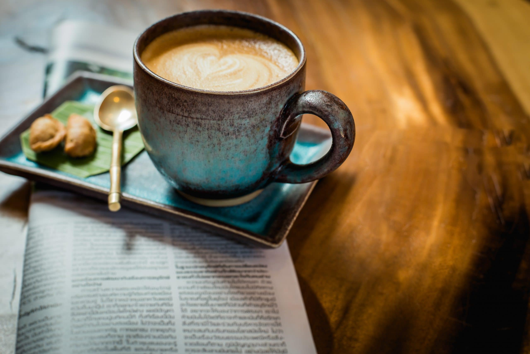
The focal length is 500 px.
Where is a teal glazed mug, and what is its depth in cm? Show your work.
Location: (234, 121)
Edges: (136, 102), (351, 147)
Size in the image = √((351 − 136)² + (147 − 102)²) = 220 px
True size ≈ 11.3 cm
Depth = focal length × true size ÷ size in the image = 500 × 11.3 ÷ 220 = 25.7 cm
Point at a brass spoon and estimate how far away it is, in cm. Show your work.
Location: (116, 122)
Edges: (115, 210), (116, 85)
Size in the image = √((116 − 115)² + (210 − 85)²) = 125 px
True size ≈ 8.8 cm
Depth = focal length × true size ÷ size in the image = 500 × 8.8 ÷ 125 = 35.2 cm
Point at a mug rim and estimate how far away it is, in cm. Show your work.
Location: (221, 92)
Edges: (132, 52), (304, 54)
Size in the image = √((304 − 132)² + (54 − 52)²) = 172 px
True size ≈ 8.8 cm
Depth = focal length × true size ÷ size in the image = 500 × 8.8 ÷ 172 = 25.6 cm
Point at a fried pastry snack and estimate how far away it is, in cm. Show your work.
Location: (79, 137)
Edges: (77, 114), (81, 156)
Size in the image = √((81 − 77)² + (156 − 114)²) = 42 px
True size ≈ 2.7 cm
Depth = focal length × true size ÷ size in the image = 500 × 2.7 ÷ 42 = 32.1 cm
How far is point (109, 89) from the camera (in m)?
0.364
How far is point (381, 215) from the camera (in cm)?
30.9
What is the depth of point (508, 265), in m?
0.285
